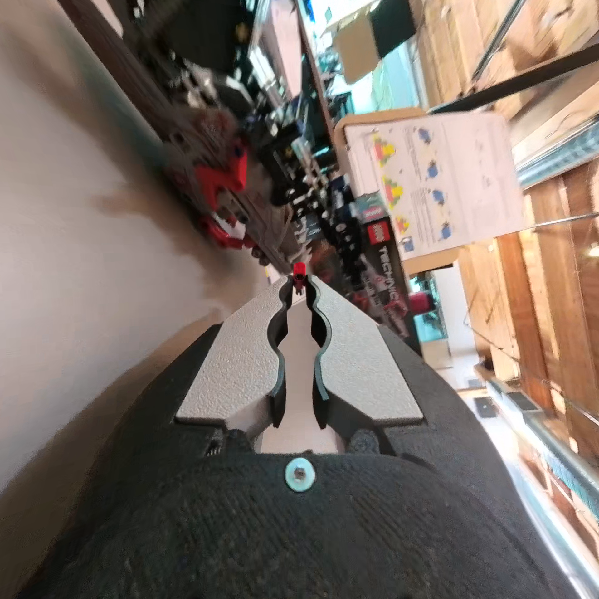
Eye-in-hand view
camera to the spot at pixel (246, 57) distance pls Seen from the camera, the spot at pixel (246, 57) lies at a depth of 10 centimetres.
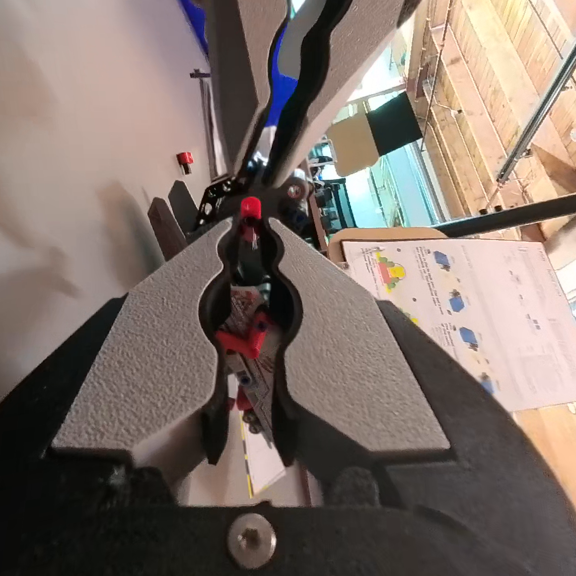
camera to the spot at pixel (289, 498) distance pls Seen from the camera, the spot at pixel (289, 498) lies at a depth of 40 centimetres.
